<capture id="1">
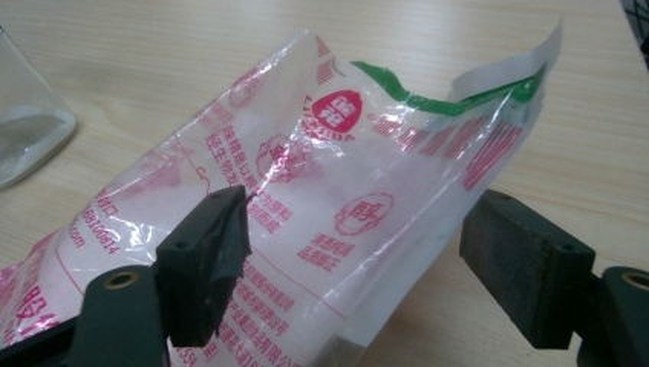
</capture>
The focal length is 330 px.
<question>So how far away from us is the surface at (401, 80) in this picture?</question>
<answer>0.234 meters</answer>
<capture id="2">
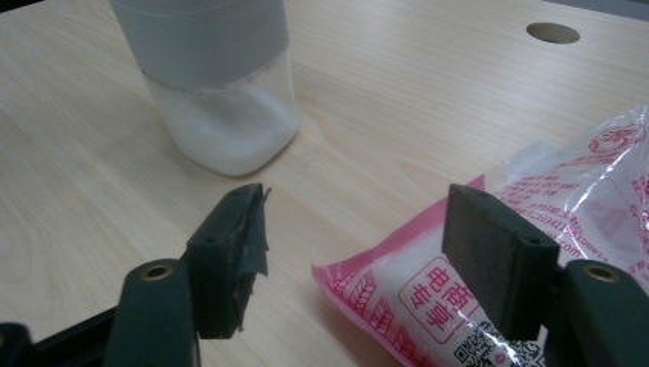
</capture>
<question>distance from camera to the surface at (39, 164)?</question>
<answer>0.230 meters</answer>
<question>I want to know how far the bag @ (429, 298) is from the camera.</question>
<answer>0.121 meters</answer>
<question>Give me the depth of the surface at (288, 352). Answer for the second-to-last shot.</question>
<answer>0.078 meters</answer>
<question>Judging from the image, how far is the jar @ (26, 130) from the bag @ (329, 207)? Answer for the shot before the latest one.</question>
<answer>0.193 meters</answer>
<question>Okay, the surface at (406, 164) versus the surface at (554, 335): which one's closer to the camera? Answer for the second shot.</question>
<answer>the surface at (554, 335)</answer>
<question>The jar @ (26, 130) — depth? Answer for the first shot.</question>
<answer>0.190 meters</answer>
